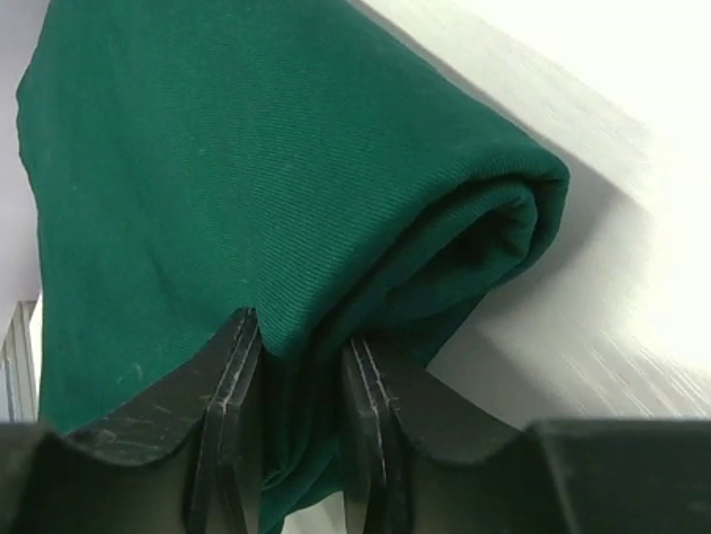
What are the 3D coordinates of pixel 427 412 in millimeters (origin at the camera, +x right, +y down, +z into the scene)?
(9, 19, 85)

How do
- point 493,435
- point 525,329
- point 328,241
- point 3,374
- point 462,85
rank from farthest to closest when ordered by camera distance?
point 3,374 → point 462,85 → point 525,329 → point 328,241 → point 493,435

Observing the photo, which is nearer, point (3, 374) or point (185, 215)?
point (185, 215)

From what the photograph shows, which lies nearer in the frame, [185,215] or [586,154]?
[586,154]

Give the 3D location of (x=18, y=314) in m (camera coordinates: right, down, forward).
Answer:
(-0.292, 0.042, 0.512)

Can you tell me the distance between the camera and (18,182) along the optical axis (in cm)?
44.5

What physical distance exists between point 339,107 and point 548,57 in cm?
5.1

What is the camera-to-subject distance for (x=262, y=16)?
6.22 inches

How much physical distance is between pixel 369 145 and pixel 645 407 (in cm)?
7.0

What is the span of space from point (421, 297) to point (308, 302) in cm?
2.6

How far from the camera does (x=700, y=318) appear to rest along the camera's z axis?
0.113 m

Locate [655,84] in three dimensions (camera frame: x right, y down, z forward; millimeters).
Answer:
(58, -36, 123)

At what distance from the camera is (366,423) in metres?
0.089

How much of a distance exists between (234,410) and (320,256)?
0.112ft

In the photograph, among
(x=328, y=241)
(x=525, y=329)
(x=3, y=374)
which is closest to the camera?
(x=328, y=241)

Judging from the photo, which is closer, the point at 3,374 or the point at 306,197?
the point at 306,197

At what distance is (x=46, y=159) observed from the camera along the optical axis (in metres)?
0.265

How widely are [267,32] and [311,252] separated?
0.070 m

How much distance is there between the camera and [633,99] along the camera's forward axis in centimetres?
12.6

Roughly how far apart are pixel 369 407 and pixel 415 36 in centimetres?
12.2

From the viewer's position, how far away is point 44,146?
0.886 feet

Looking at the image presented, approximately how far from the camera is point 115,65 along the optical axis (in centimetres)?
21.3

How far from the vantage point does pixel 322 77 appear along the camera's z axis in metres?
0.135
